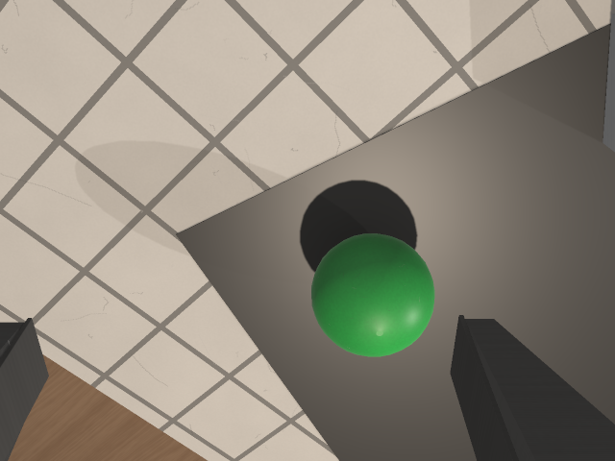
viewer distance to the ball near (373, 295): 18.5 cm
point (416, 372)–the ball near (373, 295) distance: 8.3 cm
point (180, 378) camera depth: 25.3 cm
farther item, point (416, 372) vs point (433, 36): point (416, 372)
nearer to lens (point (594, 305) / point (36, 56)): point (36, 56)
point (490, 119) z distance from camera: 19.8 cm
